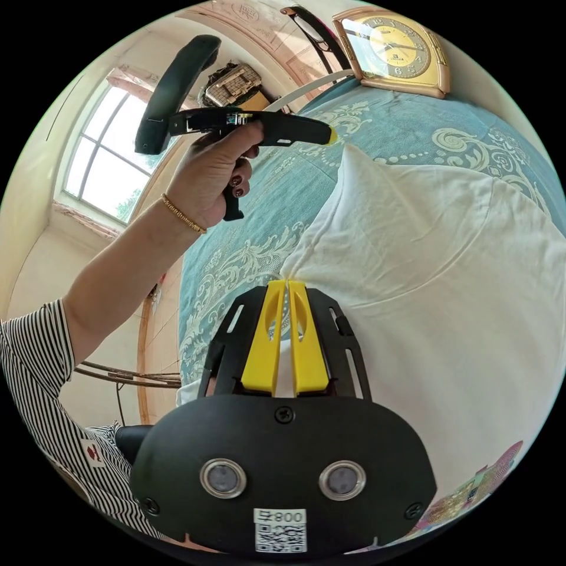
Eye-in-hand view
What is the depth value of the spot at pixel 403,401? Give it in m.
0.106 m
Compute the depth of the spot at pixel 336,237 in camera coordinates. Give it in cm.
20.3 cm
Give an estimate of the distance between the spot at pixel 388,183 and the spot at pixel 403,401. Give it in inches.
10.2 in
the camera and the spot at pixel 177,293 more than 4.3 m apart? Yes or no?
No
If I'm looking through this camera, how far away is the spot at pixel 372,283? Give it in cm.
15.8 cm
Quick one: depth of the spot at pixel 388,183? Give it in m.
0.175 m
